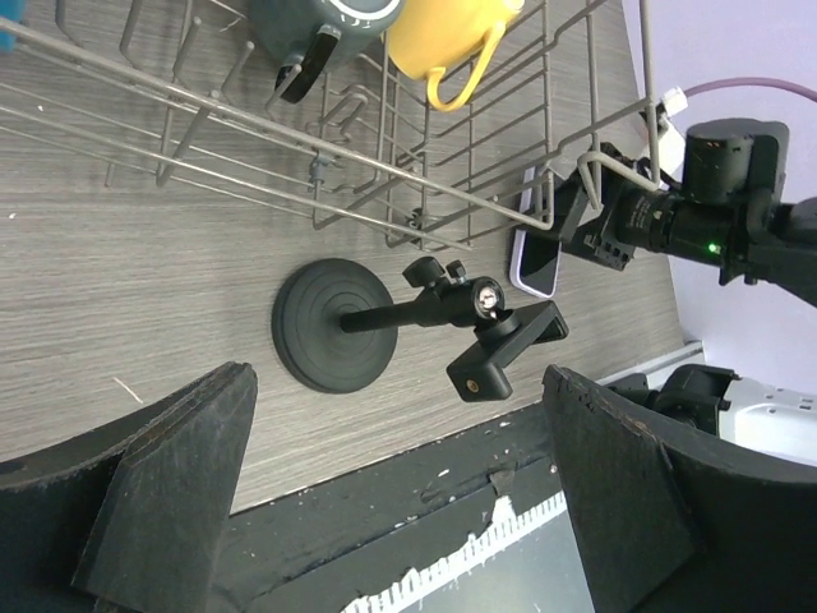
Input: Along the gripper's pointing direction, would the stand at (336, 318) lie beyond a 7 cm advance? (Y/N)
Output: Y
Input: Is the phone leftward or rightward of the gripper?
Output: right
Input: Advance the TCP 60 cm along its approach direction: would it remain short of the phone? (Y/N)
Output: N
Input: How far would my fingertips travel in a straight line to get to the yellow mug?
Output: 35 cm
